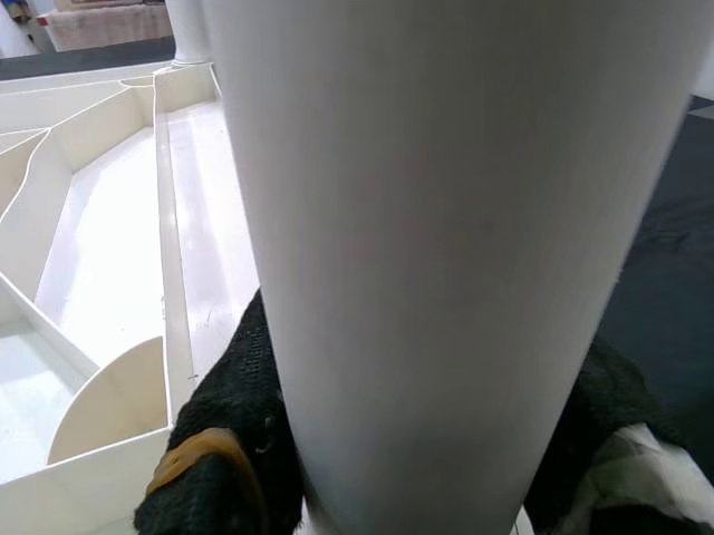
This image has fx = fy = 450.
Query: Let me know whether the point at <398, 69> is farther from the camera than 2 centimetres. Format: JSON
Result: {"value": true}
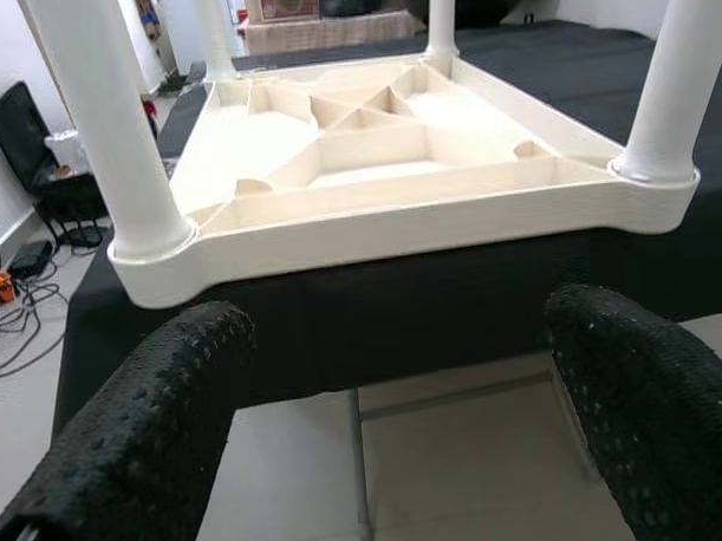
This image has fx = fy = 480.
Query: Let me know whether the point at <101, 38> is farther from the camera than 10 centimetres. Format: JSON
Result: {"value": true}
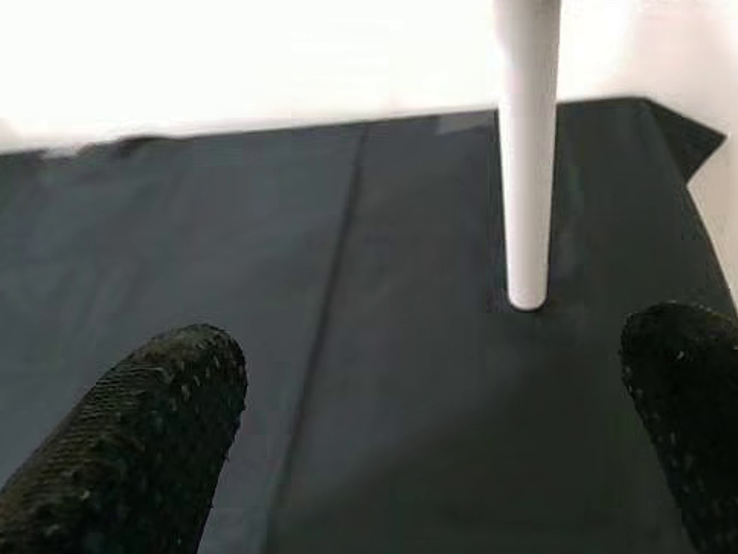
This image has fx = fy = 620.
Query: Let me know whether the point at <406, 473> is farther from the camera than 22 centimetres. Format: JSON
Result: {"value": true}
